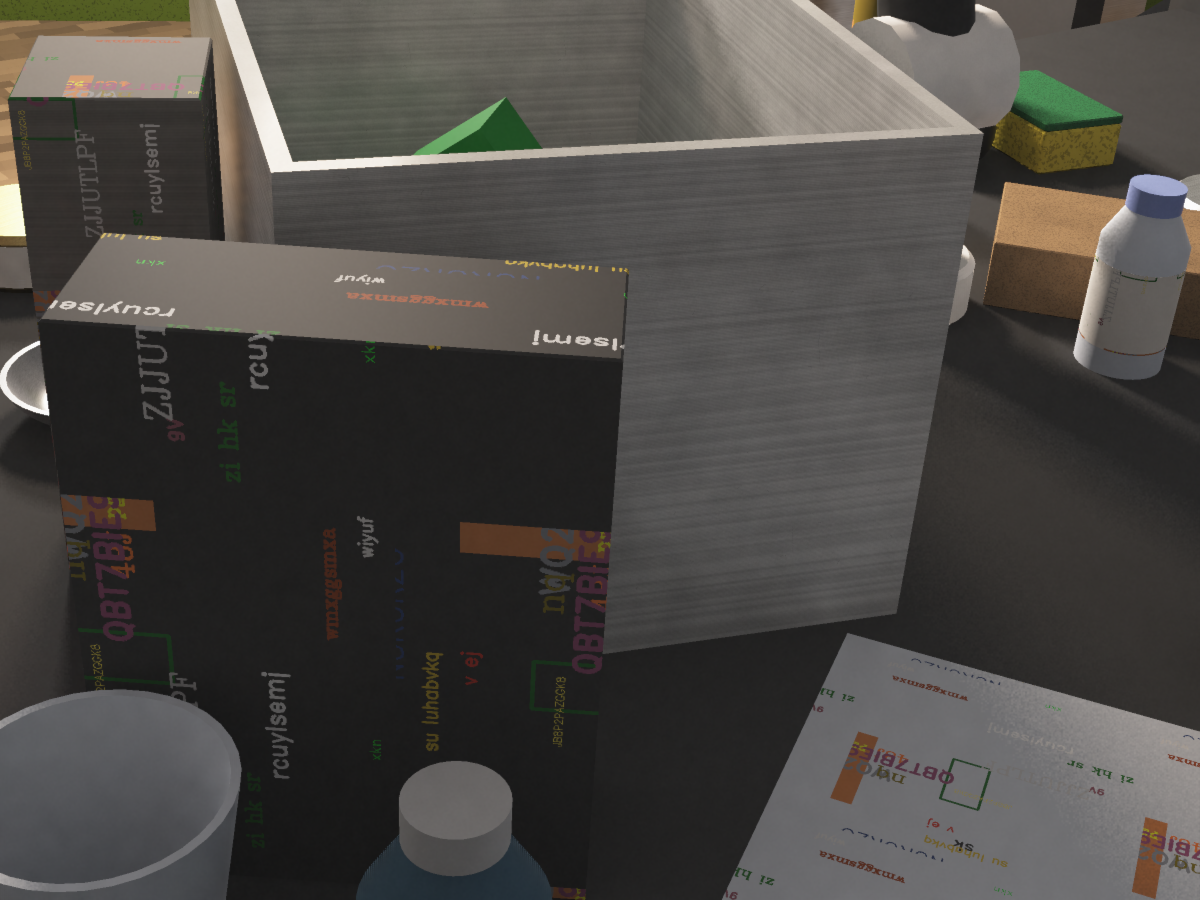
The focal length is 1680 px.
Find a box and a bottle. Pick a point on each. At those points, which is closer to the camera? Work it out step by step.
Box: at (347, 523), depth ~ 50.1 cm
Bottle: at (1135, 282), depth ~ 90.4 cm
Comparison: 50.1 < 90.4
Answer: box
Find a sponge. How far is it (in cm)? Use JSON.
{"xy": [1057, 127], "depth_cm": 117.9}
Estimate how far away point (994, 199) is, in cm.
115.1
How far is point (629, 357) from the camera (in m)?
0.62
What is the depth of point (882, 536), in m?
0.71
